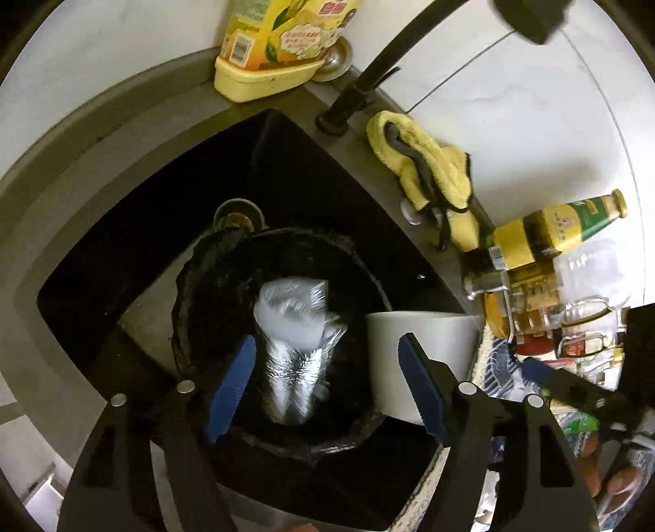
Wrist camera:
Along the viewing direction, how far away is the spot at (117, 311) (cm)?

23.3

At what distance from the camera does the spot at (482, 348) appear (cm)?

30.1

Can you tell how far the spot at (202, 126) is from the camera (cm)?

18.4

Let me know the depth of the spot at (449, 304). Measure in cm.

30.7

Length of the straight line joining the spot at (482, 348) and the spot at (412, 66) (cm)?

39.3

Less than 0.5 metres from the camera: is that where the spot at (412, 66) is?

yes

